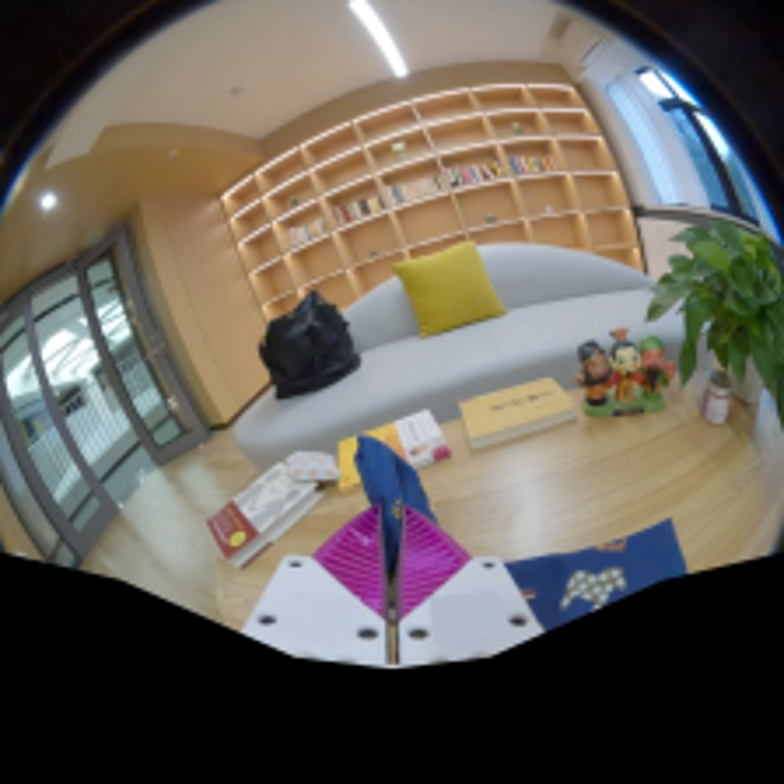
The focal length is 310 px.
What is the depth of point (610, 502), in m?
0.303
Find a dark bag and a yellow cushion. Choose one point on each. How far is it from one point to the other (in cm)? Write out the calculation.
Dark bag: at (313, 348), depth ≈ 110.9 cm
Yellow cushion: at (446, 288), depth ≈ 128.3 cm
Offset across the image ≈ 60.5 cm
Depth offset = 128.3 − 110.9 = 17.4 cm
Distance = √(offset across the image² + depth offset²) = √(60.5² + 17.4²) = 63.0 cm
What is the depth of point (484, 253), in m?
1.342
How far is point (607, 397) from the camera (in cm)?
45.2
